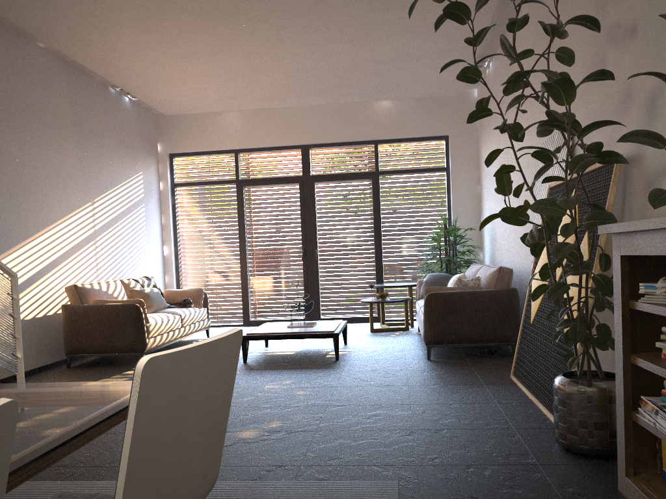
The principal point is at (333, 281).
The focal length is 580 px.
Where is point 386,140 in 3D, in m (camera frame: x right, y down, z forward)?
(0.85, -2.23, 9.14)

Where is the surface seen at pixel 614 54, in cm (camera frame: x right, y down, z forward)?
(169, -137, 347)

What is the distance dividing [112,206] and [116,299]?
165 cm

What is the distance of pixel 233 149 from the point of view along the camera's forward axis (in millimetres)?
9410

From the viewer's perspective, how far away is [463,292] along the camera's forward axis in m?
5.73

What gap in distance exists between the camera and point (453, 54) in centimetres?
682

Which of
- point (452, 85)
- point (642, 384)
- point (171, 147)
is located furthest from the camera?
point (171, 147)

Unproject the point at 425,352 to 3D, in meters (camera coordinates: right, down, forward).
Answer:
(1.01, 0.78, 6.27)

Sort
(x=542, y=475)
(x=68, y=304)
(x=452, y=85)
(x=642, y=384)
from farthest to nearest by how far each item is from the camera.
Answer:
(x=452, y=85)
(x=68, y=304)
(x=542, y=475)
(x=642, y=384)

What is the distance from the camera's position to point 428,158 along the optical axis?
9158 mm

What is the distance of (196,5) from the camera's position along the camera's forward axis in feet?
17.2

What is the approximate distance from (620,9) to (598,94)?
0.55 metres

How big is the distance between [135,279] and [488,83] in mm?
5449

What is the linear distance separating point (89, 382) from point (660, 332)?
2277 millimetres

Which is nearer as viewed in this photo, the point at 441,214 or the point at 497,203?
the point at 497,203

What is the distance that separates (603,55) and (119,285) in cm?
574

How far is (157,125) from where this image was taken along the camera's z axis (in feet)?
30.9

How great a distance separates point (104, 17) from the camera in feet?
17.7

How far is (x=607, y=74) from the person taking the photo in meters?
2.61

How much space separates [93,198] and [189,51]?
7.53 feet

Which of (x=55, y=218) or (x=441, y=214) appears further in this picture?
(x=441, y=214)

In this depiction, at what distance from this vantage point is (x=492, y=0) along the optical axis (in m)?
5.39

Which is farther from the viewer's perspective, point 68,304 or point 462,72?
point 68,304
